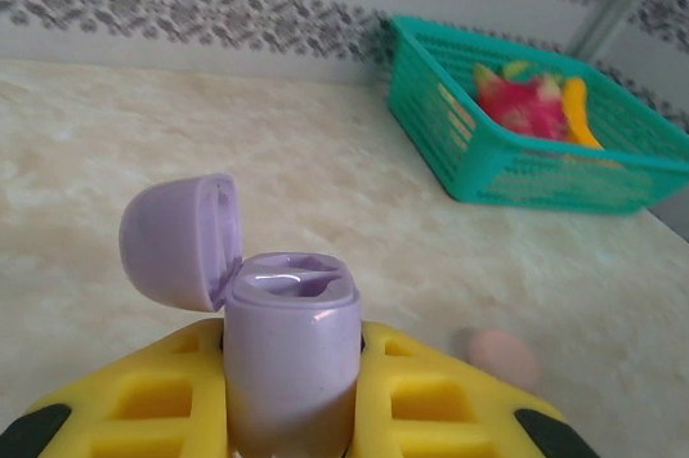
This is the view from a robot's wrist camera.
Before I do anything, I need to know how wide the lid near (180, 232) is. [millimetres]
22 millimetres
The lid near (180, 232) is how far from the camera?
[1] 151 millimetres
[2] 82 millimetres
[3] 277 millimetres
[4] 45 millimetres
[2] 82 millimetres
